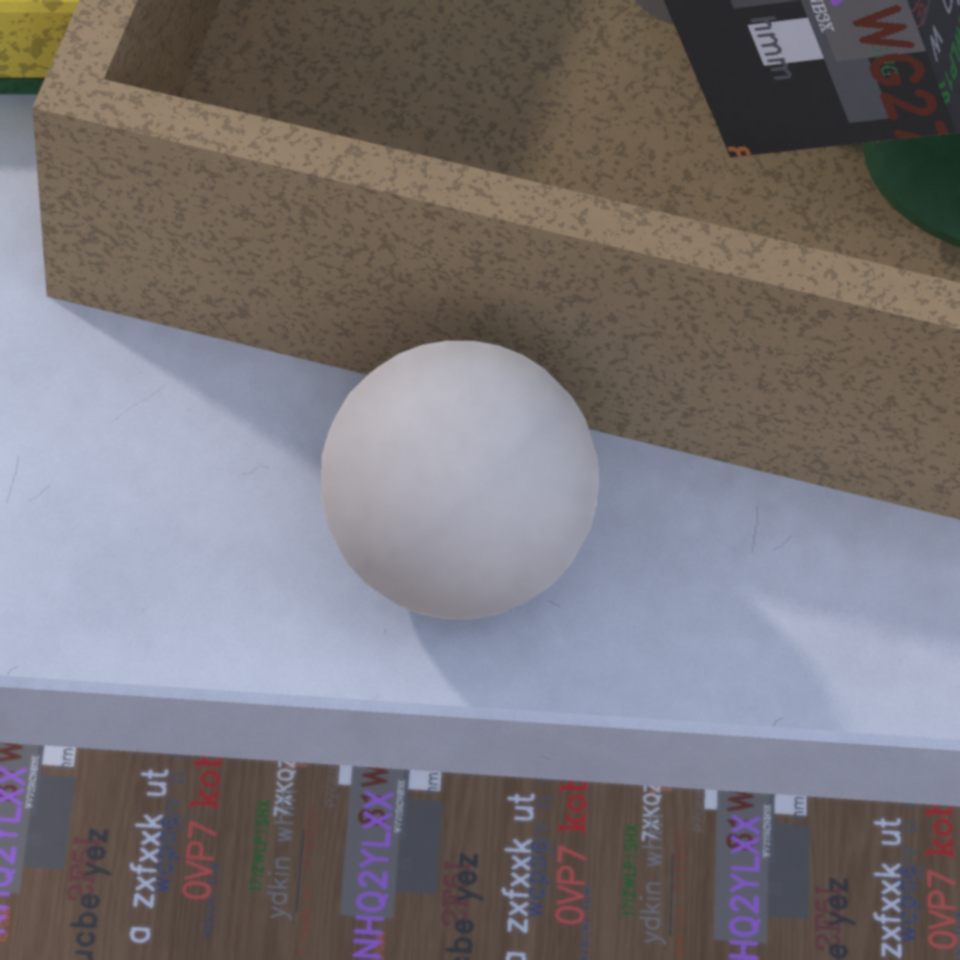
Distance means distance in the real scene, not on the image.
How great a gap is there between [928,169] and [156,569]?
0.758ft

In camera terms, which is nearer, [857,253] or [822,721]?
[822,721]

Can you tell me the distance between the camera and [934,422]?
1002 millimetres

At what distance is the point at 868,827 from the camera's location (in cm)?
176.8

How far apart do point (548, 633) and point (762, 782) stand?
6.4 centimetres

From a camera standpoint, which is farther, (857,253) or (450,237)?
(857,253)

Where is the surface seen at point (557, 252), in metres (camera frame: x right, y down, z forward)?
(0.018, -0.054, 0.988)

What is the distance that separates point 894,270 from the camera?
0.980m

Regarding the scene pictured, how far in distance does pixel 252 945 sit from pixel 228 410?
0.716 m

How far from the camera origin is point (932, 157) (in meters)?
1.081

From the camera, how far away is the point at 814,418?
1.013 m

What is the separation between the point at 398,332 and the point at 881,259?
13.3cm

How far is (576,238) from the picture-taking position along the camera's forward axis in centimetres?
98.2

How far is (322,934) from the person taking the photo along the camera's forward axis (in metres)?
1.728

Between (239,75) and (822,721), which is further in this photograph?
(239,75)

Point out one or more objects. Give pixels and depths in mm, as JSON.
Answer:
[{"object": "ball", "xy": [459, 479], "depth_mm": 957}]

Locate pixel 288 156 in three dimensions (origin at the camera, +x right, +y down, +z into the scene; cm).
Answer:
(-4.6, -7.8, 99.2)

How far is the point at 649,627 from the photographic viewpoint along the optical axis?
3.309 ft
